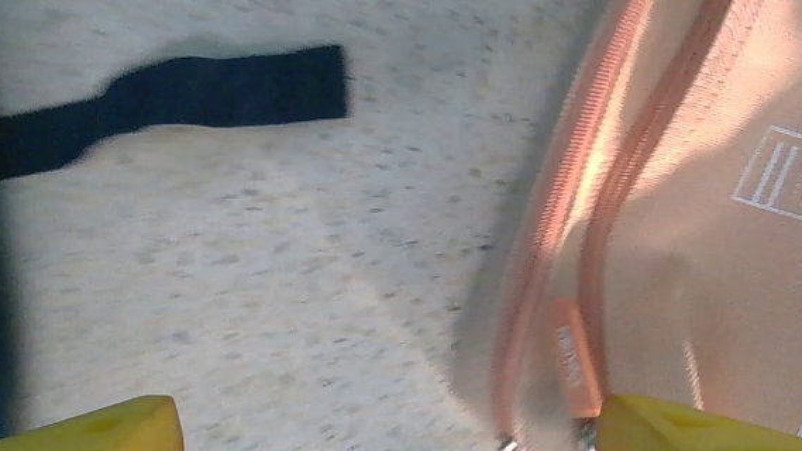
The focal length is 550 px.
Operator: Would turning the camera to the left make the pale pink zipped fabric pouch drift toward the edge of the frame?
Robot: yes
Operator: Bucketing x into two bins where bin 0 is the left half, which does the pale pink zipped fabric pouch fall in, column 0 or column 1?
Robot: column 1
